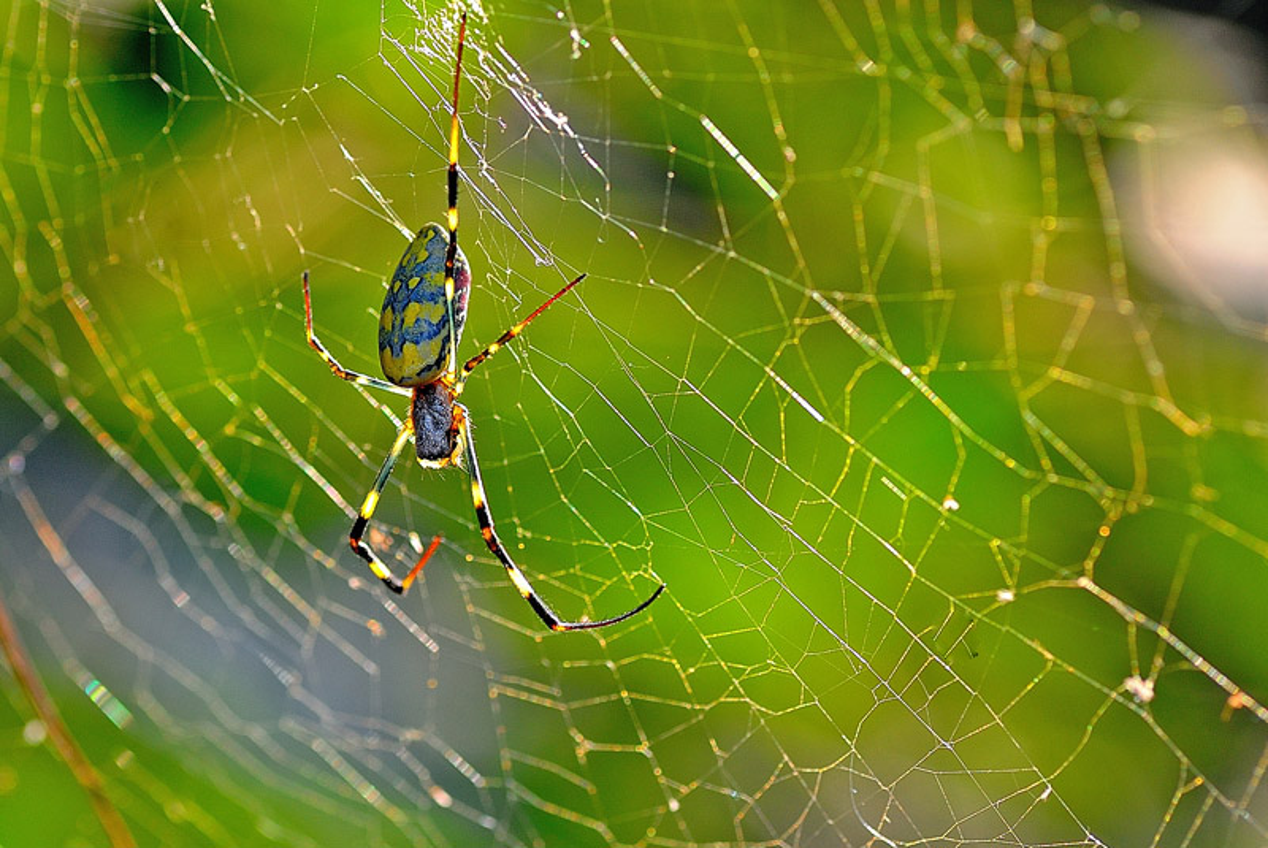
<question>Along its longest axis, how long is the spider? Report lengths in centimetres.</question>
<answer>8.2</answer>
